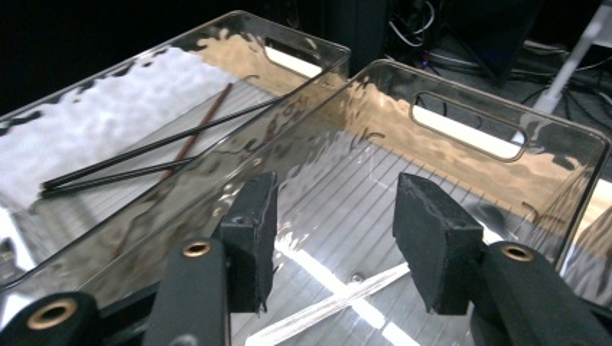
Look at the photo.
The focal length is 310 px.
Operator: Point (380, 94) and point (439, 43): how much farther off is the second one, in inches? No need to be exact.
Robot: around 51 inches
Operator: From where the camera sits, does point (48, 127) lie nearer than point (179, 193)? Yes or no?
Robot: no
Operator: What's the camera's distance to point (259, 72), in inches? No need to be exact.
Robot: around 14 inches
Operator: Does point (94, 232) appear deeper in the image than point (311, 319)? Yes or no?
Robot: no
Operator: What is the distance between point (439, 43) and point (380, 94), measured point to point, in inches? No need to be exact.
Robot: around 61 inches
